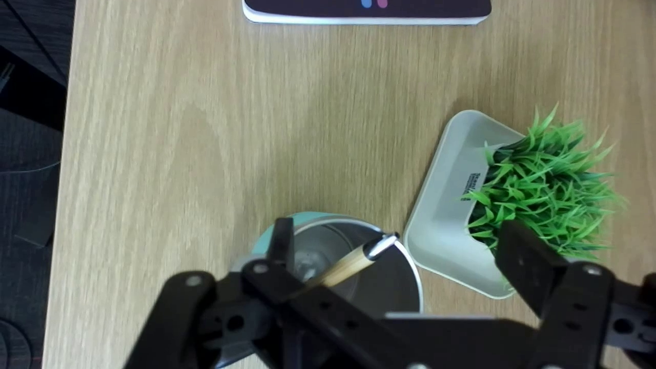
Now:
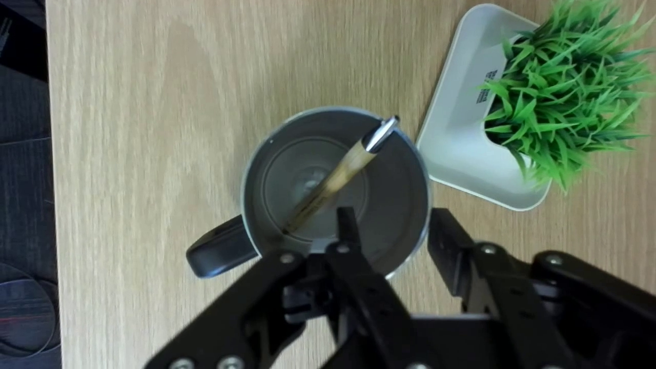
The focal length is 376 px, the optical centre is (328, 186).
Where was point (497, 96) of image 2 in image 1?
[479, 202]
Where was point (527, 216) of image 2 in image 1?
[503, 303]
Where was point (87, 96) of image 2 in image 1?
[97, 169]
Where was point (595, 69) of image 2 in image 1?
[565, 187]
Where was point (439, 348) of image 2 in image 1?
on the gripper
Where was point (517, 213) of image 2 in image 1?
[494, 300]
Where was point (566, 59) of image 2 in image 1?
[540, 178]
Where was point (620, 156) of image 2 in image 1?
hidden
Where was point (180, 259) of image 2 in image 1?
hidden
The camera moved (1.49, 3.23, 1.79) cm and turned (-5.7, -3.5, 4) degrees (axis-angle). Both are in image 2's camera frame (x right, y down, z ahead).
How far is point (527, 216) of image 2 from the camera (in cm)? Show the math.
Match in image 1: (503, 303)
Lens distortion: small
With the camera's turn undone = (503, 303) rotated by (5.7, 3.5, -4) degrees = (534, 253)
Shift in y = 253 - 216 = 37 px
Pixels from centre = 253 - 186 = 67 px
Depth = (focal length × move down - pixels from centre × move ahead) / shift = (376 × 3.23 - 67 × 1.79) / 37 = (1214.48 - 119.93) / 37 = 1094.55 / 37 = 29.6 cm
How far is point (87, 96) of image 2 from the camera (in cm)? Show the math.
Match in image 1: (97, 169)
Lens distortion: small
With the camera's turn undone = (97, 169) rotated by (5.7, 3.5, -4) degrees = (124, 148)
Shift in y = 148 - 96 = 52 px
Pixels from centre = 148 - 186 = -38 px
Depth = (focal length × move down - pixels from centre × move ahead) / shift = (376 × 3.23 - (-38) × 1.79) / 52 = (1214.48 - (-68.02)) / 52 = 1282.5 / 52 = 24.7 cm
